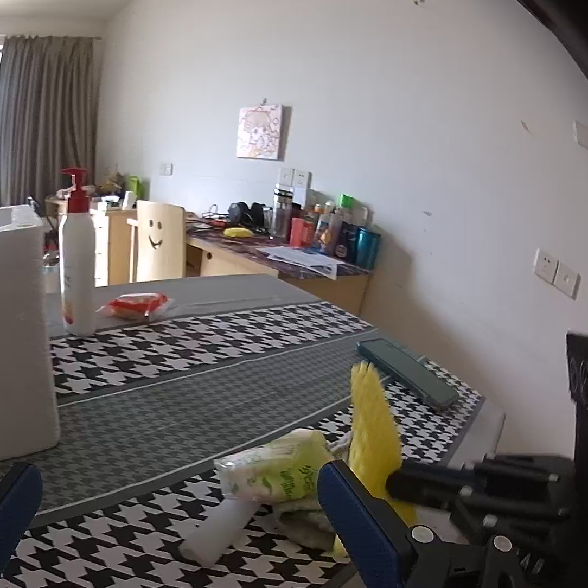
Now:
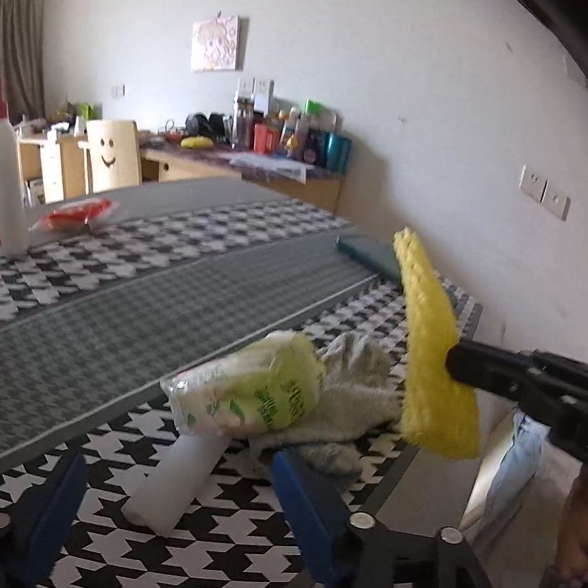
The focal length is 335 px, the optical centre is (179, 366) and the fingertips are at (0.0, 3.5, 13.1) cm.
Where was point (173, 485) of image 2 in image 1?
[216, 534]
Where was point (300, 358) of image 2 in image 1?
[315, 450]
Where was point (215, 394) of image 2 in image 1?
[253, 472]
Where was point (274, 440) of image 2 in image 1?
[291, 506]
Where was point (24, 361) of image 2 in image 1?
[99, 431]
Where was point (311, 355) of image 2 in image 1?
[323, 448]
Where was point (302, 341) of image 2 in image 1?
[318, 437]
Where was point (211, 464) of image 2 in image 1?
[244, 521]
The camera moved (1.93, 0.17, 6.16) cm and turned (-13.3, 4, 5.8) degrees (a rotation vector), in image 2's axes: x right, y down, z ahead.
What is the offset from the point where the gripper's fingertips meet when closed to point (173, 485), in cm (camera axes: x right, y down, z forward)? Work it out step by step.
Same point in image 1: (216, 534)
Lens distortion: too large to triangulate
Depth by eye ≈ 13.3 cm
Right of the camera ≈ -0.2 cm
Down from the camera ≈ 4.9 cm
From the fingertips = (right, down, depth) − fingertips = (-0.2, 4.9, 13.3) − (0.0, 3.5, 13.1) = (-0.2, 1.4, 0.2) cm
Would the fingertips close on that exact spot? maybe
